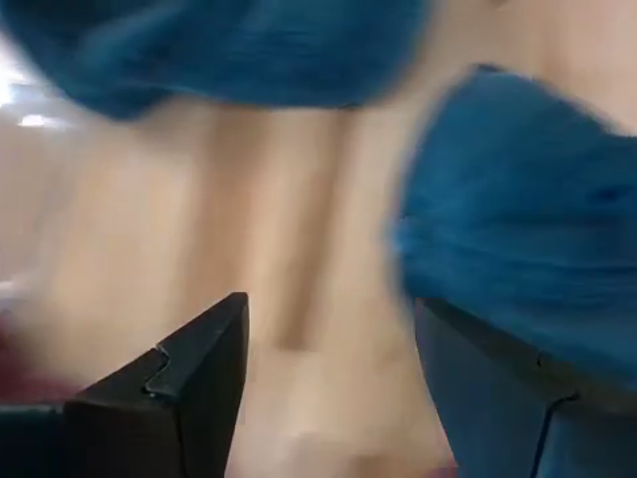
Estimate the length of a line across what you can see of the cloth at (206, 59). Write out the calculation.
True size ≈ 18.8 cm
Edges: (32, 59), (408, 59)
Apparent size = 408 − 32 = 376 px
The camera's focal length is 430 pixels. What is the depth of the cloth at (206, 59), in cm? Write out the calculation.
Depth = focal length × true size / apparent size = 430 × 18.8 / 376 = 21.5 cm
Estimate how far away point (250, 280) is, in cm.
23.3
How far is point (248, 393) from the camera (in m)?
0.222
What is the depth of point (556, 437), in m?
0.058
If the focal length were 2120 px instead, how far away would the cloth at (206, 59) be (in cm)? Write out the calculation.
Depth = focal length × true size / apparent size = 2120 × 18.8 / 376 = 106.0 cm
